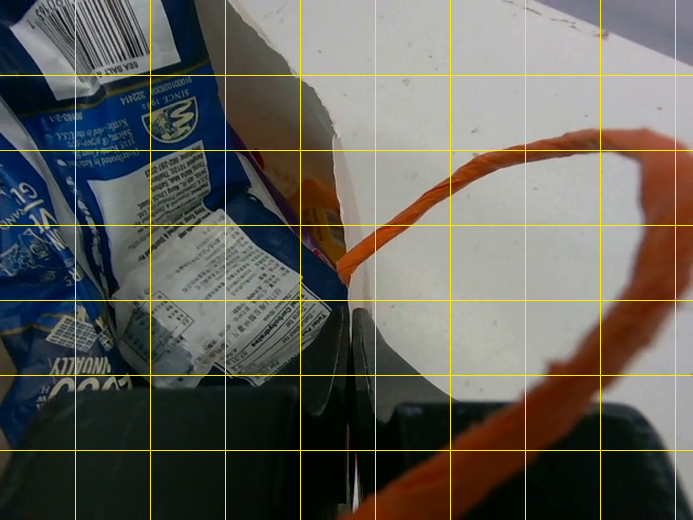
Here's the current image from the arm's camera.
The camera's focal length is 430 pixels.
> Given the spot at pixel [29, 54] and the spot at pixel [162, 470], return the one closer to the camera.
the spot at pixel [162, 470]
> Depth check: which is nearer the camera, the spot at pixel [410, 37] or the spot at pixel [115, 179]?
the spot at pixel [115, 179]
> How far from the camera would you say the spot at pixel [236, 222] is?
174 mm
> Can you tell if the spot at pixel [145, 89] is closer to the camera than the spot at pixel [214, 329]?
yes
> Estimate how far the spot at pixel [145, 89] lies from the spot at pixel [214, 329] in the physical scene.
82 mm
